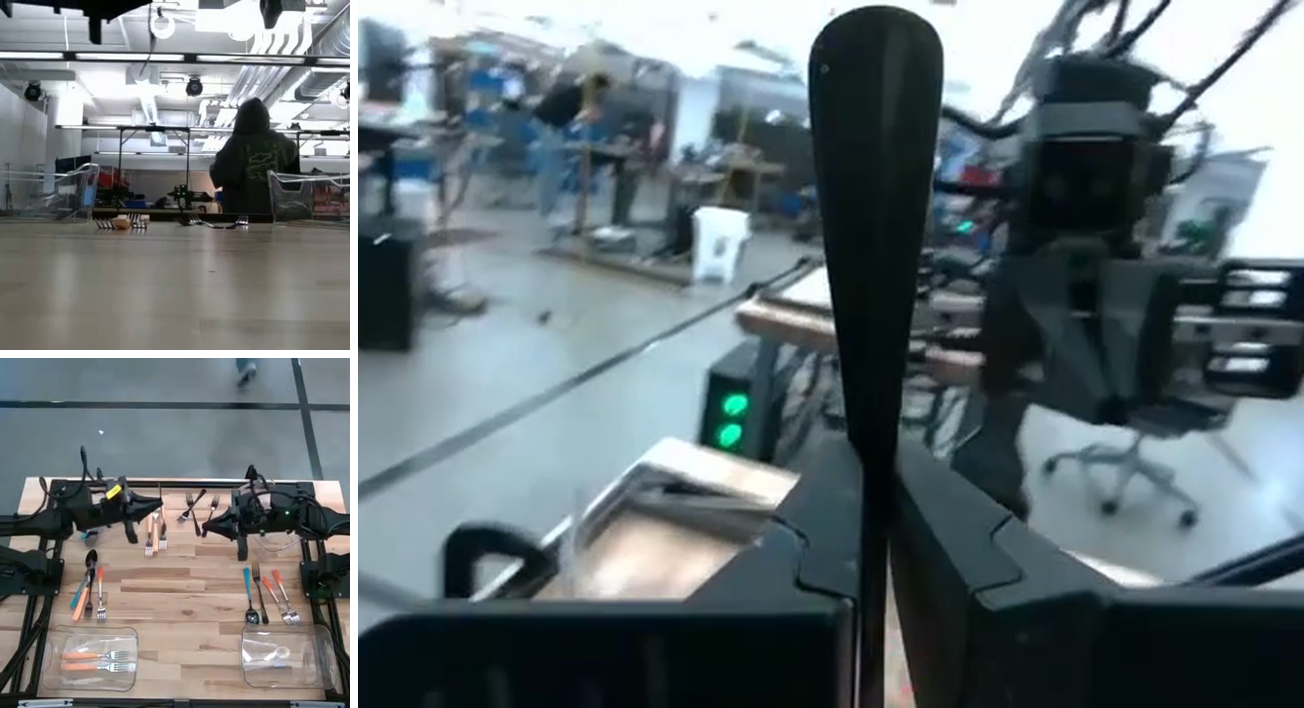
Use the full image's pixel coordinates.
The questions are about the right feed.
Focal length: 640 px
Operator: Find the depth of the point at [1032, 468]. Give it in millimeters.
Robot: 3033 mm
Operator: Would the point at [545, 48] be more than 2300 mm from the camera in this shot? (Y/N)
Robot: Y
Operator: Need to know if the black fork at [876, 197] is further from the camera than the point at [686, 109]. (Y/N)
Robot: N
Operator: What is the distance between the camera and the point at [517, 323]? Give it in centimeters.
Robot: 384.2 cm
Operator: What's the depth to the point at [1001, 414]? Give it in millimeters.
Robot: 612 mm
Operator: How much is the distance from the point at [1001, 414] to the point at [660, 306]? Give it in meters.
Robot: 4.529 m
